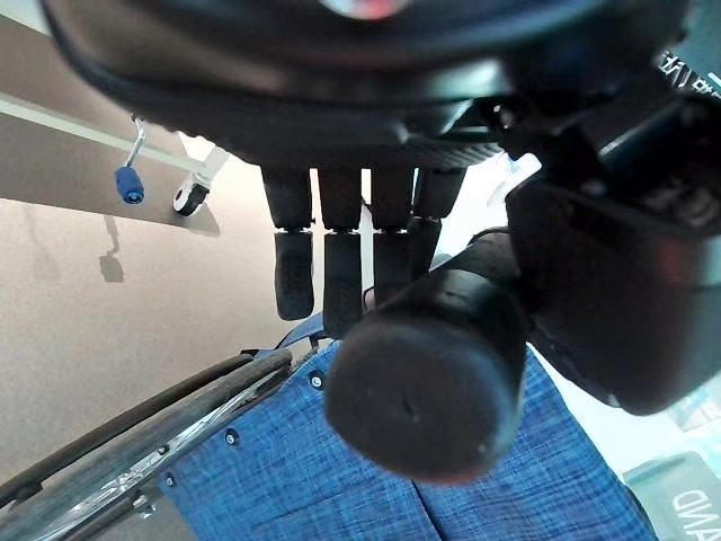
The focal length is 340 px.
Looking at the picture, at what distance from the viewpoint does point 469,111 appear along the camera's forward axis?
0.207 ft

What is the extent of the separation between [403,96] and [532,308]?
4.8cm

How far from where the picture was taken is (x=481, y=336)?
6.2 cm

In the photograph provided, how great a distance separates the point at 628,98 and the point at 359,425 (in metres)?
0.071

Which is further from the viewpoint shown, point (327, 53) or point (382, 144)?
point (382, 144)

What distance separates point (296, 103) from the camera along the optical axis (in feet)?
0.176

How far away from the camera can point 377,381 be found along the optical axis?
0.210 feet

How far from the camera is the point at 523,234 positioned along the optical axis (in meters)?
0.066

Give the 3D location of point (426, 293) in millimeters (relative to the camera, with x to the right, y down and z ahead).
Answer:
(10, 2, 70)

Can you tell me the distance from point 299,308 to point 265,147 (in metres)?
0.076

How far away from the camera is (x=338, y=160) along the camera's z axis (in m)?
0.081

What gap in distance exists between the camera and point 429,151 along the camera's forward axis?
8.1 cm

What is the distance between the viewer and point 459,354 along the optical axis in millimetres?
58

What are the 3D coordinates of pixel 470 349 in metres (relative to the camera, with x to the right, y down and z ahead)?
(0.016, 0.012, 0.059)

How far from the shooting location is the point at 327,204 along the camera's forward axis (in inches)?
4.99

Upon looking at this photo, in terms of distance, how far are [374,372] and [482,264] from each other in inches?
1.76

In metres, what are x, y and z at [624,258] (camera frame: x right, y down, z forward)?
(0.038, -0.004, 0.052)
